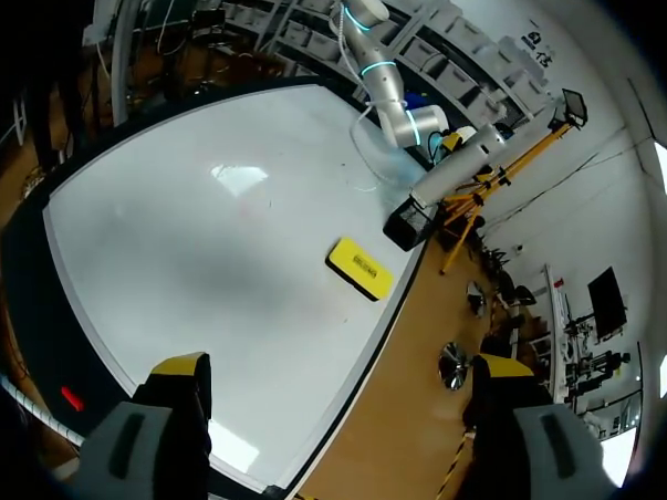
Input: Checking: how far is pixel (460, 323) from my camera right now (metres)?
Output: Around 1.647 metres.
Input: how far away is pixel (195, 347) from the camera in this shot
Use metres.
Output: Around 0.221 metres.
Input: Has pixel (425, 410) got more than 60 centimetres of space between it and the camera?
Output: Yes.
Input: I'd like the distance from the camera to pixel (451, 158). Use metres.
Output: Around 0.306 metres.
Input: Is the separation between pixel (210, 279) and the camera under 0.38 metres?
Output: Yes.
